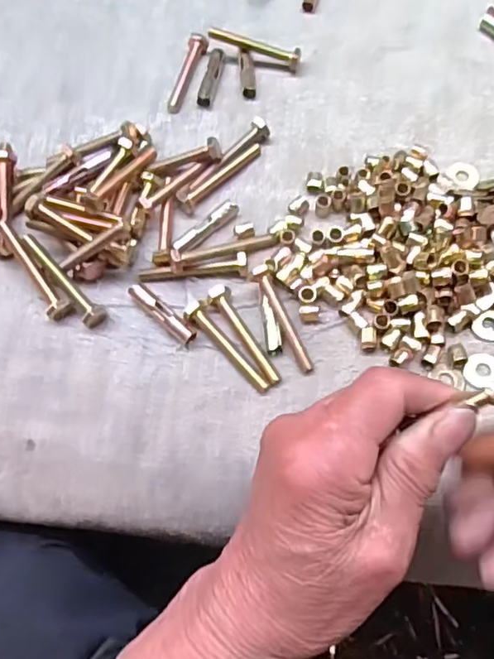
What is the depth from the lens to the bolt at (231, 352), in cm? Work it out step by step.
Edge pixels: (187, 305), (270, 386)
Actual size across the view ≈ 6.5 cm
Size in the image = √((270 − 187)² + (386 − 305)²) = 116 px
Focal length ≈ 570 px
Distance from the camera = focal length × actual size / size in the image = 570 × 6.5 / 116 = 31.9 cm
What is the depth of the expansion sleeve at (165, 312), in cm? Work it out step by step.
Edge pixels: (131, 285), (192, 341)
Actual size across the view ≈ 4.7 cm
Size in the image = √((192 − 131)² + (341 − 285)²) = 83 px
Distance from the camera = focal length × actual size / size in the image = 570 × 4.7 / 83 = 32.3 cm
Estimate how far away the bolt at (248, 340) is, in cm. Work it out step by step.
Edge pixels: (214, 285), (272, 385)
Actual size across the view ≈ 6.5 cm
Size in the image = √((272 − 214)² + (385 − 285)²) = 116 px
Distance from the camera = focal length × actual size / size in the image = 570 × 6.5 / 116 = 31.9 cm
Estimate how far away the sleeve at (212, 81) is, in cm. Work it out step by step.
Edge pixels: (219, 48), (203, 107)
Actual size across the view ≈ 4.2 cm
Size in the image = √((219 − 203)² + (107 − 48)²) = 61 px
Distance from the camera = focal length × actual size / size in the image = 570 × 4.2 / 61 = 39.2 cm
